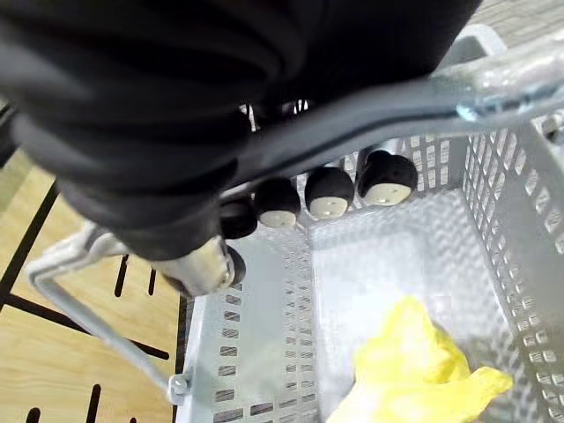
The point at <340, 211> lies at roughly 11cm from the camera.
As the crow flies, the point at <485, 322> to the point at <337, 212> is 29cm.
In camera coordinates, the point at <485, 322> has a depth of 29cm.
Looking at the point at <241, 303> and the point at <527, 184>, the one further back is the point at <241, 303>.
